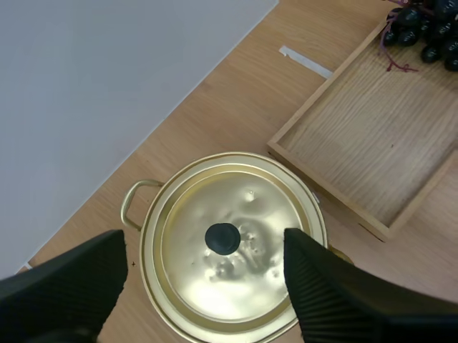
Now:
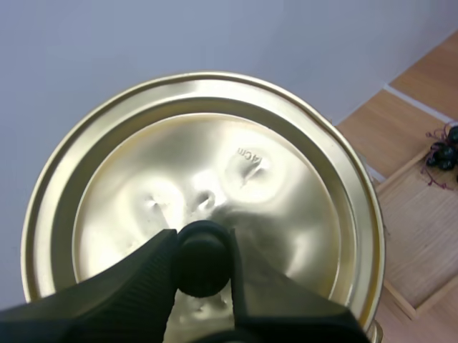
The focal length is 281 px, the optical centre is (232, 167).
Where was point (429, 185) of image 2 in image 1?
[388, 70]
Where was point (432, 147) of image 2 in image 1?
[389, 15]
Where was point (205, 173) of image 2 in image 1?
out of view
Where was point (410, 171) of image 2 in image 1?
[363, 58]
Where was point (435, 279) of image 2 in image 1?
[407, 184]
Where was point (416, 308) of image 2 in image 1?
[388, 225]
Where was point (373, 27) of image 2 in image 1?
out of view
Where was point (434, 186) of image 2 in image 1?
[395, 71]
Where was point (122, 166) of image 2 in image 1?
out of view
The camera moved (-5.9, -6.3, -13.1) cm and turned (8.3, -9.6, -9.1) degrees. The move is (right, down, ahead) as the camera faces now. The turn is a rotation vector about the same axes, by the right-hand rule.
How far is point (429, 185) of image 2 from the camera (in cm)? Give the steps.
Same point in image 1: (388, 70)
Lens distortion: small
Without the rotation = (388, 70) rotated by (-8.3, 9.6, 9.1) degrees = (461, 136)
Disparity in y = 136 - 185 = -49 px
Pixels from centre = 136 - 167 = -31 px
Depth = (focal length × move down - pixels from centre × move ahead) / disparity = (281 × (-6.3) - (-31) × (-13.1)) / (-49) = (-1770.3 - 406.1) / (-49) = -2176.4 / (-49) = 44.4 cm
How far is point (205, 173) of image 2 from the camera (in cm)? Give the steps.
Same point in image 1: out of view, so can't triangulate
Depth by eye ≈ 14.9 cm
